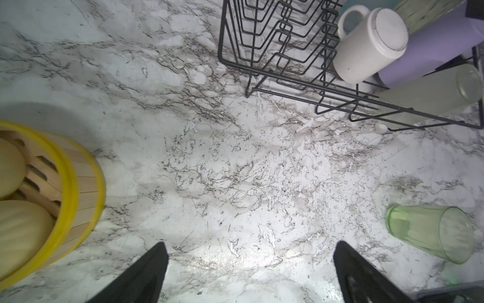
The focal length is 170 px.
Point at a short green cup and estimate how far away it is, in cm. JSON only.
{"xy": [432, 233], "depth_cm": 26.6}
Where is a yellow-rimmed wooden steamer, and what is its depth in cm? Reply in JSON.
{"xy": [65, 188], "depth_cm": 18.0}
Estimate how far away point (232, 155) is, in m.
0.29
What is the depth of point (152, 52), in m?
0.28
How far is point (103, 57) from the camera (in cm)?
25.7
